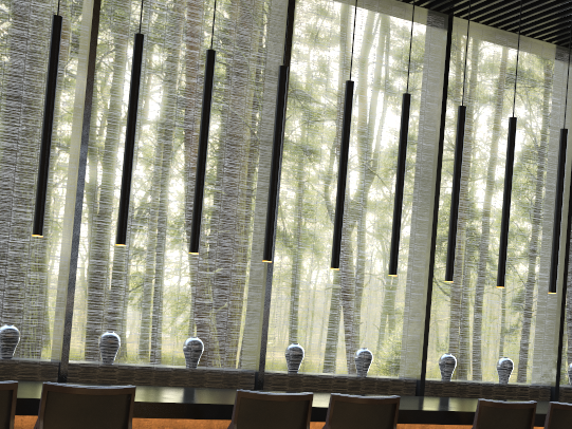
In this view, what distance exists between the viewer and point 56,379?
6588 mm

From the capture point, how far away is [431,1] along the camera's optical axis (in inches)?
309

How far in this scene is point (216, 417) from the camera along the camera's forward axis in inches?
212

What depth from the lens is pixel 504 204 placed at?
683 cm

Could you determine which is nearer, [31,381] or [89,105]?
[31,381]

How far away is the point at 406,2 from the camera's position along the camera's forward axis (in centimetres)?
793

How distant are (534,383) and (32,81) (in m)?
13.8

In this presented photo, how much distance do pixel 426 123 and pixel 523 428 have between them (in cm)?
325

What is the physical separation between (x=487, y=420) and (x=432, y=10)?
3820 mm

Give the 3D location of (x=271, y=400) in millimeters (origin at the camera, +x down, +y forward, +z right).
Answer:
(1012, 5028, -81)

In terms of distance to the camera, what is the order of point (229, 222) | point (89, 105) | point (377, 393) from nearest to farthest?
1. point (89, 105)
2. point (229, 222)
3. point (377, 393)

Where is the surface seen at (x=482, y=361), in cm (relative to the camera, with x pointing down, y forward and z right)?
(131, 816, 175)

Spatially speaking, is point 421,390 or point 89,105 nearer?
point 89,105

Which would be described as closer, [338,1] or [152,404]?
[152,404]

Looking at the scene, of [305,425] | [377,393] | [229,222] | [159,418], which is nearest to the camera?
[305,425]

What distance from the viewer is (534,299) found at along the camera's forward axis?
27.7ft

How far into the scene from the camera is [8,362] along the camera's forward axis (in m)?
6.47

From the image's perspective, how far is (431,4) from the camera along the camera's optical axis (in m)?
7.99

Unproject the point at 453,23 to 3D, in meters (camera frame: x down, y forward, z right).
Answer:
(-1.68, 8.33, 1.48)

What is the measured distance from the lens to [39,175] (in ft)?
17.8

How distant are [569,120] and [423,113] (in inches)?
64.6

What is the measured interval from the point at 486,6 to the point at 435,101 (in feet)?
2.93

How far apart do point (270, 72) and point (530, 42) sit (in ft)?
8.51
